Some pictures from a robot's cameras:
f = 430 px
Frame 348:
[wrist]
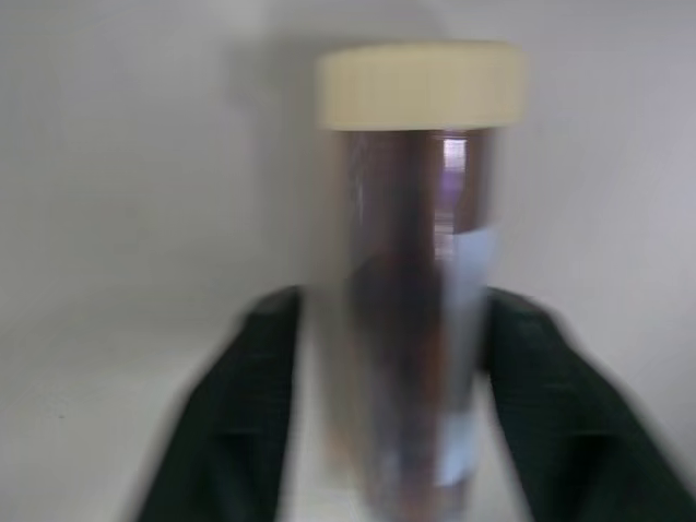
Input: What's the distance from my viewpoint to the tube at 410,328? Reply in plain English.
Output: 7.8 centimeters or so.
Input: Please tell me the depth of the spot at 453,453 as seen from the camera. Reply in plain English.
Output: Close to 9.0 centimeters.
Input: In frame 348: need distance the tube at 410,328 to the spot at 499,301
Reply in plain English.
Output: Estimated: 2.0 centimeters.
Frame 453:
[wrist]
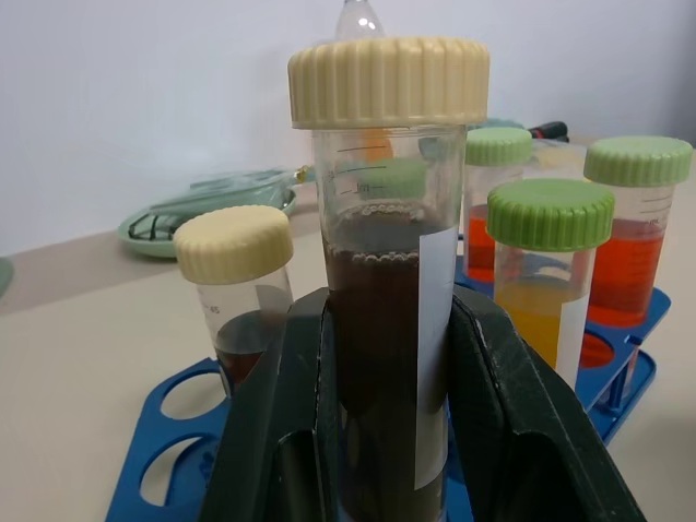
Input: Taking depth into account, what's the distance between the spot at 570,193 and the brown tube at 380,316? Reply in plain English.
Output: Around 8.5 centimeters.
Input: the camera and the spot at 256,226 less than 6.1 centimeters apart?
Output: No.
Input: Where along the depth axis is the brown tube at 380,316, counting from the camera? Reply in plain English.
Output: Around 7.5 centimeters.
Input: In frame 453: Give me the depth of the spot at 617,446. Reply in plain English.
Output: The camera is 18.3 centimeters from the spot at 617,446.
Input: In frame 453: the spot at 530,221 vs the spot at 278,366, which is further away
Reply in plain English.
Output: It would be the spot at 530,221.
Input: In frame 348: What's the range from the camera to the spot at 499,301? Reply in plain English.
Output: Roughly 8.5 centimeters from the viewpoint.
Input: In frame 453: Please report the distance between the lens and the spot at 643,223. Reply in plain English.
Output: Estimated at 16.7 centimeters.
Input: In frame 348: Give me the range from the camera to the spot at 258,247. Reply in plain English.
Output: Roughly 10.7 centimeters from the viewpoint.
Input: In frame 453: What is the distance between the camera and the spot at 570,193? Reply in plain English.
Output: Close to 12.7 centimeters.
